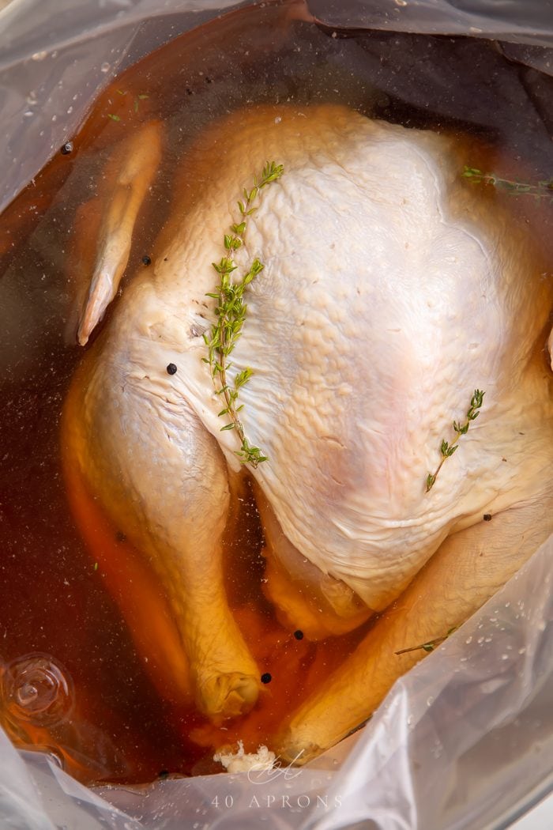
A ruler laid along the thyme sprig at (236, 315) would read about 0.140 metres.
